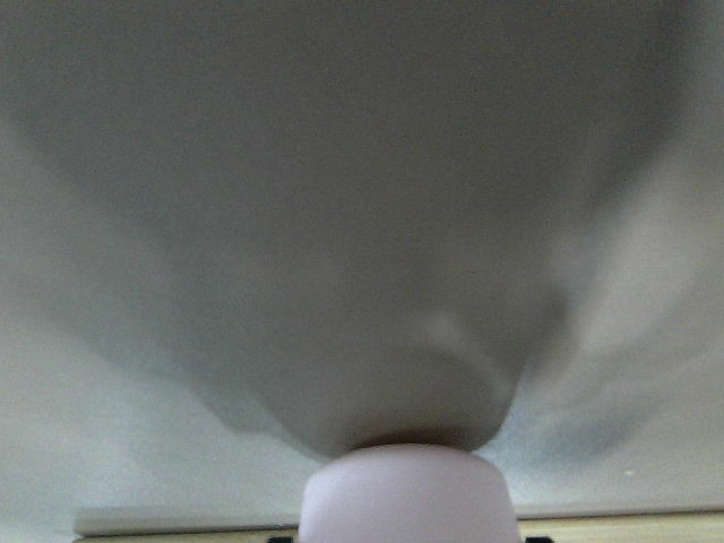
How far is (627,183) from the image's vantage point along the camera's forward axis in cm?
7.1

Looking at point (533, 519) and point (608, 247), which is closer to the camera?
point (608, 247)

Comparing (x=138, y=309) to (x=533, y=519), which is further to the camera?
(x=533, y=519)

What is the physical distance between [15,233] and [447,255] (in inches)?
2.60

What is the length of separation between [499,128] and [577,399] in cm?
9.1

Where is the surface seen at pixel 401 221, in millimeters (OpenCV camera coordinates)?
(6, -7, 77)

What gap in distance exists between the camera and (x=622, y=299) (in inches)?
3.69

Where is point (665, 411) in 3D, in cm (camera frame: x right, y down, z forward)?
(8.0, 3.7, 13.7)

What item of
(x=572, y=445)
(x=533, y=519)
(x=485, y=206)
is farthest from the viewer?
(x=533, y=519)

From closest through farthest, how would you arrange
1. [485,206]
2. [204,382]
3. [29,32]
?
1. [29,32]
2. [485,206]
3. [204,382]

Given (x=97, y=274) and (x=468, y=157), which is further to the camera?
(x=97, y=274)

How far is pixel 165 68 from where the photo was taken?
0.06 metres

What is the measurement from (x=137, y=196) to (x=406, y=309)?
4.9cm

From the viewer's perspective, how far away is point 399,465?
0.13 m

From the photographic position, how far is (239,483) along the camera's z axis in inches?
7.50

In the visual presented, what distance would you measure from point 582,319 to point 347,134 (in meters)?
0.06

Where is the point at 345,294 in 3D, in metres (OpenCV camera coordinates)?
(-0.003, 0.004, 0.092)

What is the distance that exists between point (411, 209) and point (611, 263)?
0.04 metres

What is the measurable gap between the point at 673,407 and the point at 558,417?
2.9cm

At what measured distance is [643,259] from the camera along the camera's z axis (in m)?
0.09

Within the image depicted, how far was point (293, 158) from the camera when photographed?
6.7 centimetres

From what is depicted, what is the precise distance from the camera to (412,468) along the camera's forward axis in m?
0.13

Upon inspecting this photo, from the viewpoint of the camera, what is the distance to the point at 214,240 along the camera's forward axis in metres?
0.08
